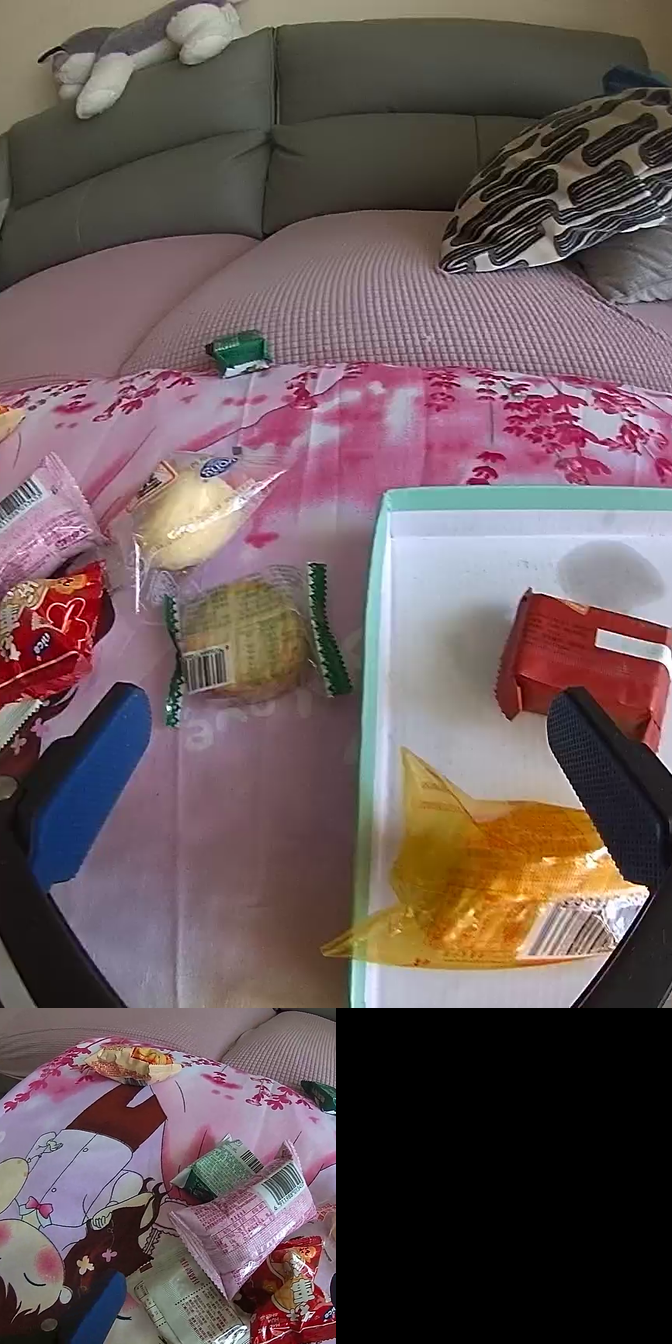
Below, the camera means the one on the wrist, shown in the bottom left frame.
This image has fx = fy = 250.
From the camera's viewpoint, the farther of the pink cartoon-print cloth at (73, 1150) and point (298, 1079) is point (298, 1079).
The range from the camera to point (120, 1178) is 200mm.
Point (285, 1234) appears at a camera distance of 132mm.
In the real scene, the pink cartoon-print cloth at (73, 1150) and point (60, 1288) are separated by 115mm, point to point.
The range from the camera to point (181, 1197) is 194mm.
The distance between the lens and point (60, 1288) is 159mm.
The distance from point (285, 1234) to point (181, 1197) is 87mm.
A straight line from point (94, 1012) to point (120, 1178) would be 519mm long.
